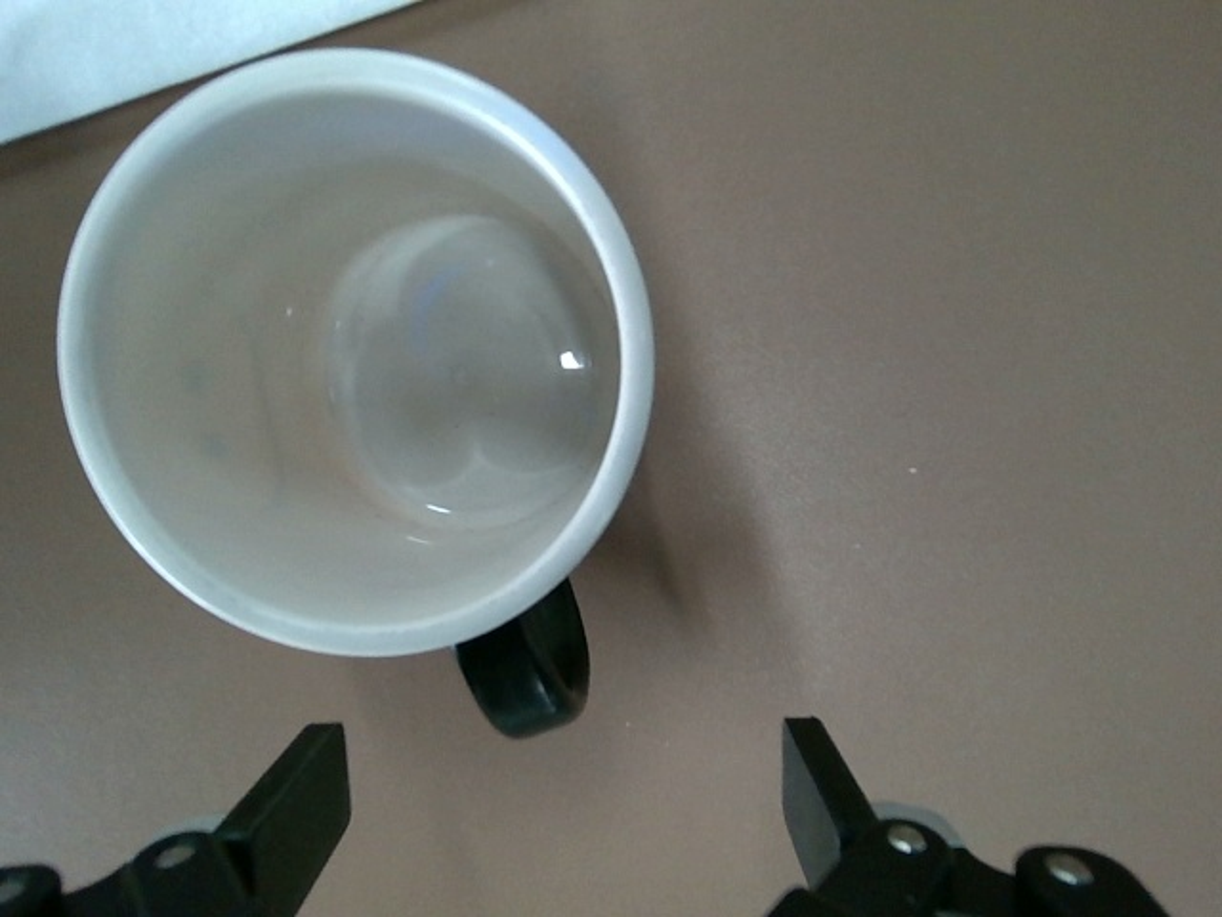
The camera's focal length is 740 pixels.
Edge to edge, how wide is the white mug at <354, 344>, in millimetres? About 95 millimetres.
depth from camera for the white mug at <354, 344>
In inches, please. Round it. About 8 inches.
